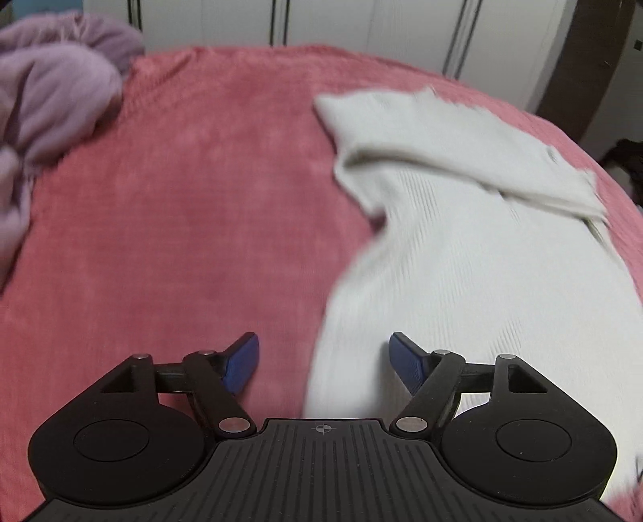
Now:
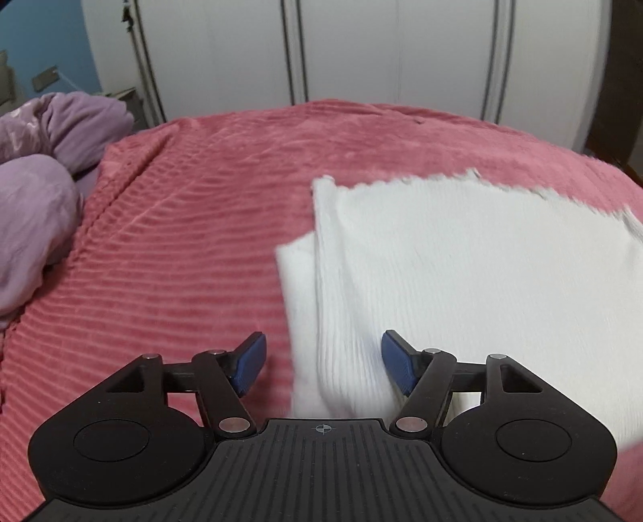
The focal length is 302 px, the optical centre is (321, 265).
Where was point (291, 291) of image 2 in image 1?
[326, 119]
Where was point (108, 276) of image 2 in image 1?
[164, 124]
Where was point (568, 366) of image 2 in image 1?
[499, 180]
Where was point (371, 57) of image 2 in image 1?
[346, 24]
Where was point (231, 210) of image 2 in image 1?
[268, 90]
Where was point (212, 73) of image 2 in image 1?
[198, 24]
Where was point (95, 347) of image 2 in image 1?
[162, 158]
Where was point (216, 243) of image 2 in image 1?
[261, 104]
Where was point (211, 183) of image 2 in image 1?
[244, 79]
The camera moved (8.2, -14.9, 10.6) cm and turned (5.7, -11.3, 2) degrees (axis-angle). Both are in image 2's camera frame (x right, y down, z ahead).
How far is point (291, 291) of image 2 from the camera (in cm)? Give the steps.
In image 1: (326, 119)
Lens distortion: too large to triangulate
Depth ≈ 20.6 cm
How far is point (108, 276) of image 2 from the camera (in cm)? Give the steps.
In image 1: (164, 124)
Lens distortion: too large to triangulate
Depth ≈ 25.2 cm
